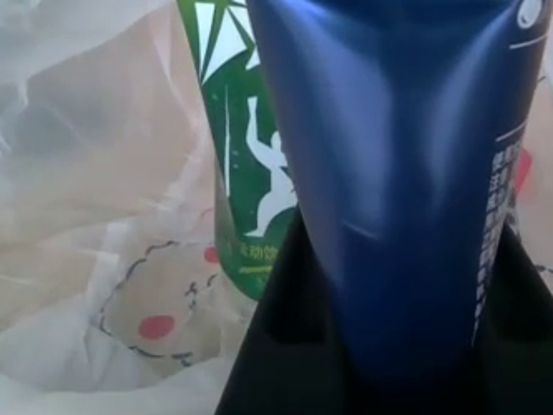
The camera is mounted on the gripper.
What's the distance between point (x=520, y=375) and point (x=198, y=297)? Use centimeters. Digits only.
15.5
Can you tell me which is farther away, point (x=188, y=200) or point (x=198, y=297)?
point (x=188, y=200)
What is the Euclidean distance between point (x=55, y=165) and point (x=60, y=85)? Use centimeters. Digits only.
3.0
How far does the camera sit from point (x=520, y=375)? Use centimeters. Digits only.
6.9
